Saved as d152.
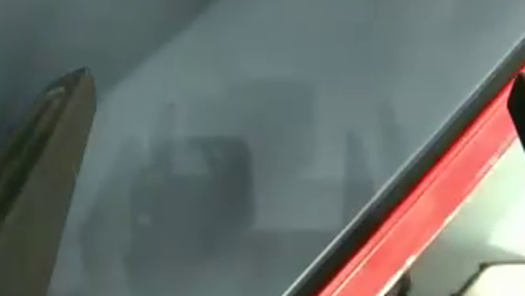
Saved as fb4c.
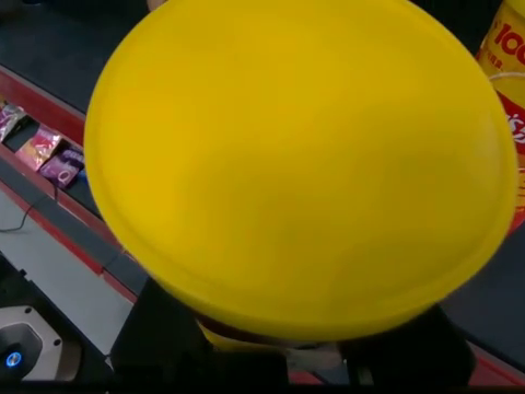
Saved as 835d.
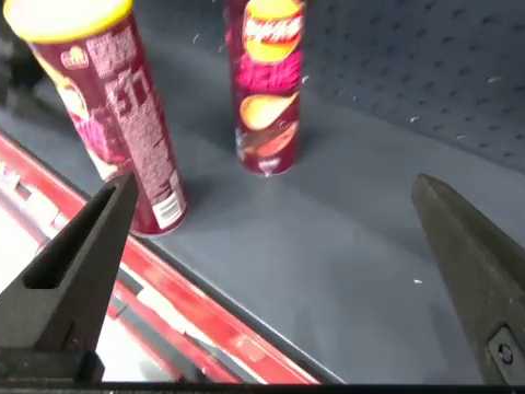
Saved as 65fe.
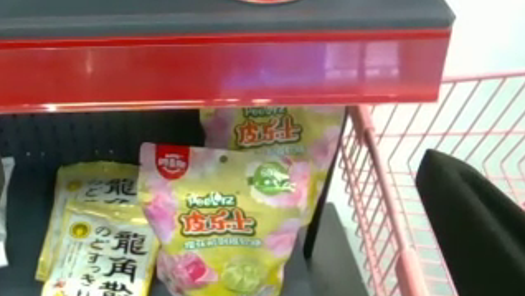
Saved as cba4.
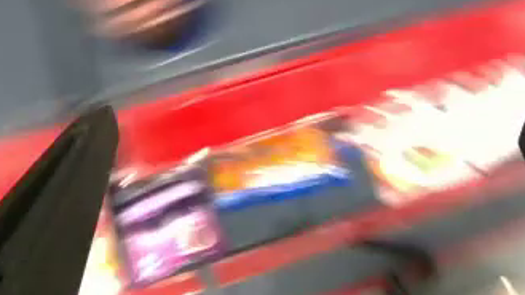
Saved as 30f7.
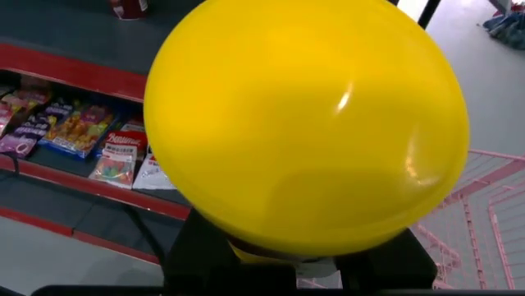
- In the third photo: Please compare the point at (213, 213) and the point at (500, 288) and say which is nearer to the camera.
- the point at (500, 288)
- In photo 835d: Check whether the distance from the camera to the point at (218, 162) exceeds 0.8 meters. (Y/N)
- N
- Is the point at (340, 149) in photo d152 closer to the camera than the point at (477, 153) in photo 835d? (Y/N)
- Y
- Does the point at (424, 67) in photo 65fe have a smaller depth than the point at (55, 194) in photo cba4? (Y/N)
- N
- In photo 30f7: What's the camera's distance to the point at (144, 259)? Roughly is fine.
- 1.01 meters
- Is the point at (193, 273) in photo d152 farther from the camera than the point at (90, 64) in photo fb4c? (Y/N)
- N
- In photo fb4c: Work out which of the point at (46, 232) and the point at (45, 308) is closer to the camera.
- the point at (45, 308)
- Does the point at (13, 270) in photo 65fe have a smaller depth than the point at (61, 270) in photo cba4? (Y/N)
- N
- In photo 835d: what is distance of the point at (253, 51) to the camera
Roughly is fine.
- 0.27 meters
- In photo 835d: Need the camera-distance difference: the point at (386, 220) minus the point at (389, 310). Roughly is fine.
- 0.05 meters
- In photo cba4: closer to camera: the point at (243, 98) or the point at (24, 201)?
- the point at (24, 201)
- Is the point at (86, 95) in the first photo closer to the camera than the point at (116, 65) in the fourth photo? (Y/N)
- Y
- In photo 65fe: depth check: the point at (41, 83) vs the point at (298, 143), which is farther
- the point at (298, 143)
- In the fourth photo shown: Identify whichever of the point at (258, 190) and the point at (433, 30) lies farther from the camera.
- the point at (258, 190)
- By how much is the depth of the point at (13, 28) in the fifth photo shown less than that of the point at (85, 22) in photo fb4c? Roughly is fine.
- 0.28 meters
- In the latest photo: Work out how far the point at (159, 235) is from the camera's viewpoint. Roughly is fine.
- 1.04 meters
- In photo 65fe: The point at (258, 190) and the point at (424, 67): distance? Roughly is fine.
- 0.25 meters
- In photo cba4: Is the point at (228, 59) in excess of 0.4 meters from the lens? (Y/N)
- N
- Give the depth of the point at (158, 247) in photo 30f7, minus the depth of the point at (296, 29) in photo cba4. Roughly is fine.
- 0.76 meters
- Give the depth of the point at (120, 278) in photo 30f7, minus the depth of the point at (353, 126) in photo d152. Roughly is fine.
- 0.74 meters
